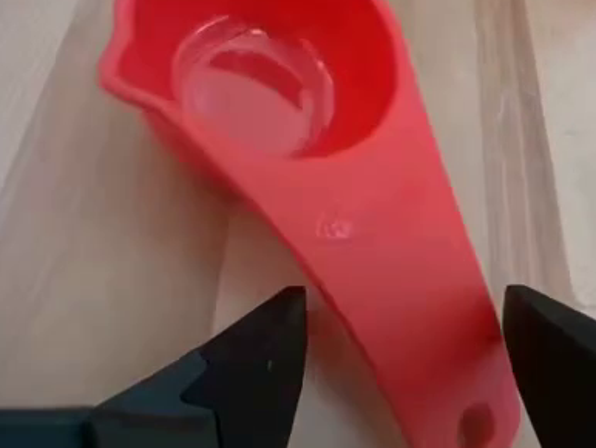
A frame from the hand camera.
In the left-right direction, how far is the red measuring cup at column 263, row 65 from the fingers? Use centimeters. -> 3.3 centimeters to the left
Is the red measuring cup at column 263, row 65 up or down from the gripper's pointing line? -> up
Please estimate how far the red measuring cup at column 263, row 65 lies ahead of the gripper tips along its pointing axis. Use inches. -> 1.3 inches
